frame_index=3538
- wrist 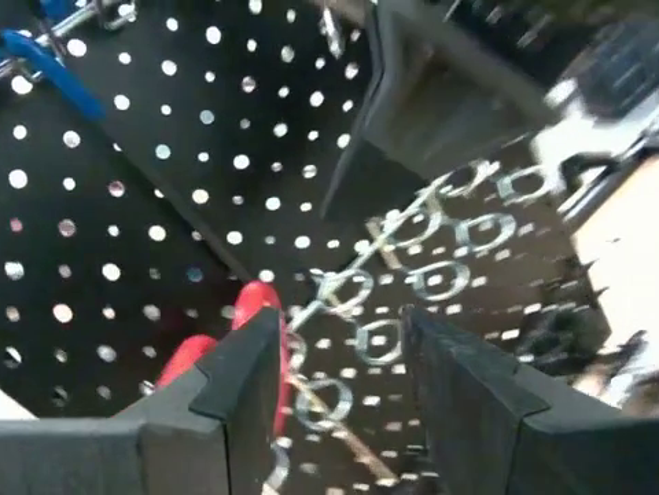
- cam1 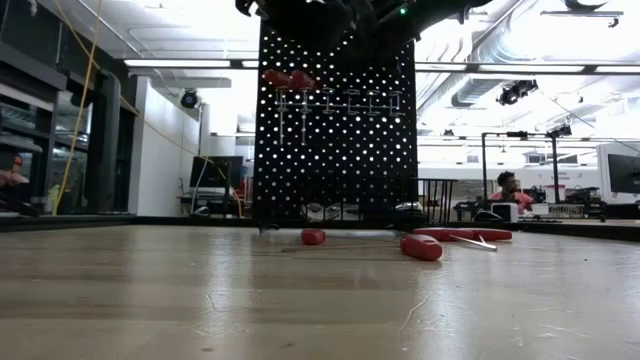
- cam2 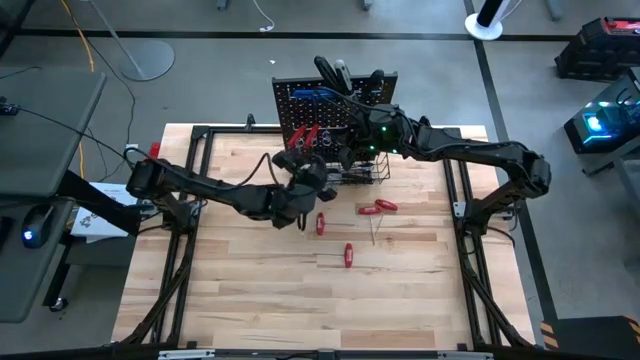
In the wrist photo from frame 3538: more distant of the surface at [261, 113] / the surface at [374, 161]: the surface at [261, 113]
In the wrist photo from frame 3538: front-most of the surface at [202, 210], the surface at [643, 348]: the surface at [202, 210]
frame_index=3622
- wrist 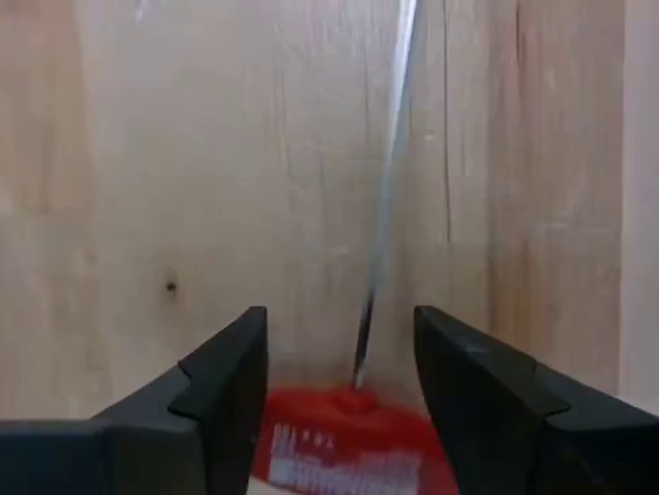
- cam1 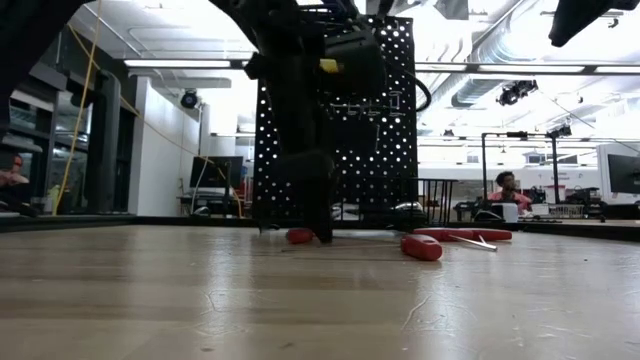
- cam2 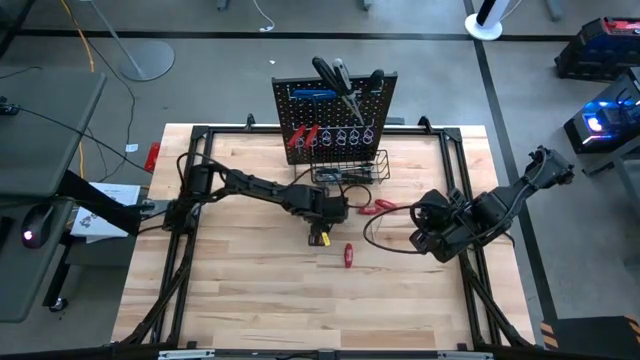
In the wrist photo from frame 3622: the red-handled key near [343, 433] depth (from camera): 105 millimeters
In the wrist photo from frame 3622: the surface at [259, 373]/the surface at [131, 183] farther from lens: the surface at [131, 183]
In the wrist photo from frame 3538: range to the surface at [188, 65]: 191 millimeters
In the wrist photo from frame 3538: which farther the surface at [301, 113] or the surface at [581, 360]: the surface at [581, 360]
